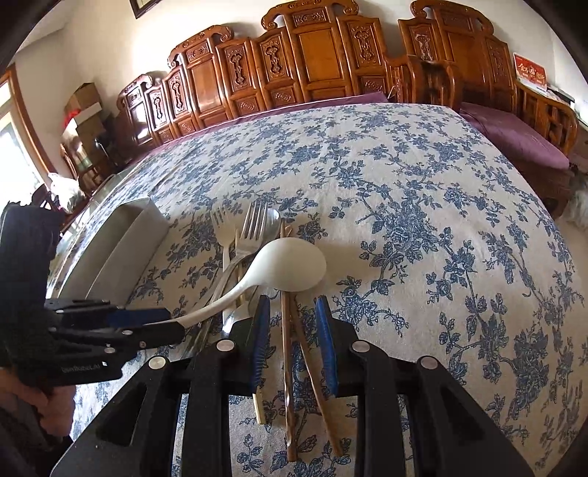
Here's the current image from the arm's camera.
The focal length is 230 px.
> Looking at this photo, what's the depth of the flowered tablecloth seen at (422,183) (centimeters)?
Somewhere near 22.7 centimeters.
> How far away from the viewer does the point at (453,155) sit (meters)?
Maybe 0.254 meters.
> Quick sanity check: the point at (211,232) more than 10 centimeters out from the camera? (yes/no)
yes
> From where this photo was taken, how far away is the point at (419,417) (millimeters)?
Looks like 48 millimeters.
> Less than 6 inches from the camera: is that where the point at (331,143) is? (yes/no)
no
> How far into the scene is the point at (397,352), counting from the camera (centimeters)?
Estimated at 12.8 centimeters.
